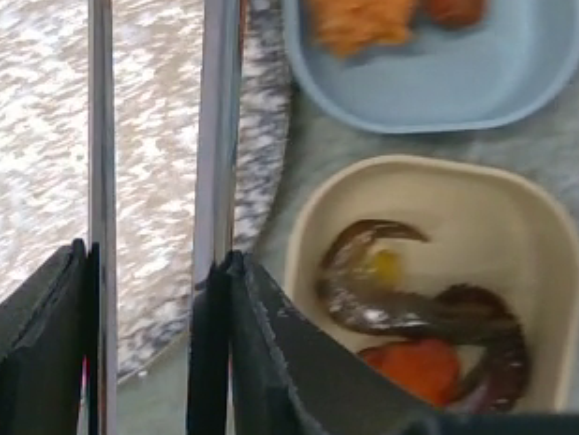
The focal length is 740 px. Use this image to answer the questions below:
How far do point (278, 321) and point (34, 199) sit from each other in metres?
0.223

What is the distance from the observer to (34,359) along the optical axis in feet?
0.299

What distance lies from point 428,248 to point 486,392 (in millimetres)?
58

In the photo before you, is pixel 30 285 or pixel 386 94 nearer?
pixel 30 285

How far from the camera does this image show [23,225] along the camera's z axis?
0.301m

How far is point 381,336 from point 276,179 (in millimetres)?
74

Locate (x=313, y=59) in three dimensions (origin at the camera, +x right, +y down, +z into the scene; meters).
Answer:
(0.009, -0.059, 0.274)

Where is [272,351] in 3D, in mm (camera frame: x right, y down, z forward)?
(-2, 17, 94)

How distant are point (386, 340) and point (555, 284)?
0.066 meters

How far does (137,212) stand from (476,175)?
13.3 centimetres

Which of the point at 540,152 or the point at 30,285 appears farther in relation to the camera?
the point at 540,152

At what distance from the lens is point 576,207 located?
0.310 metres

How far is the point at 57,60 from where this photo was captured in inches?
11.63

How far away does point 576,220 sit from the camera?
1.018 ft

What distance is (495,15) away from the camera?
302 mm

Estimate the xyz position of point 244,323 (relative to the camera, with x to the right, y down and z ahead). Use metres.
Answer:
(-0.007, 0.017, 0.117)

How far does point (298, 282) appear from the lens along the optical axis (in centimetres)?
28.0

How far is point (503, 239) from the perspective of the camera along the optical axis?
0.997 ft

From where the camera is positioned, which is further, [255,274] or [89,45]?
[89,45]

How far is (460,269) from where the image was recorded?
30.5 cm

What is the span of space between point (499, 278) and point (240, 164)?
11.2 centimetres
